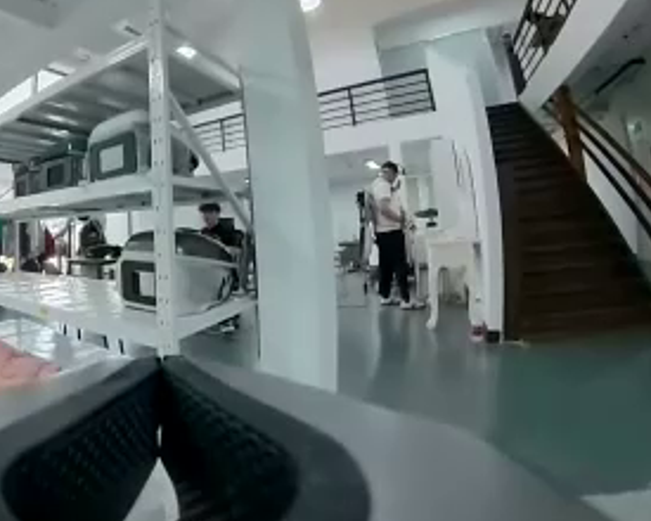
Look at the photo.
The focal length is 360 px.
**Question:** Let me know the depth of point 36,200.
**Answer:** Looks like 102.3 cm.

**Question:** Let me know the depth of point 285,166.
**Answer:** Looks like 124.1 cm.

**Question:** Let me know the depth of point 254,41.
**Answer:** Looks like 121.0 cm.

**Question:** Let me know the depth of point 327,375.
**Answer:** Looks like 138.9 cm.

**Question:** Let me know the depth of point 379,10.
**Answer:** Looks like 645.3 cm.

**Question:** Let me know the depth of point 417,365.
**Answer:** Looks like 271.7 cm.

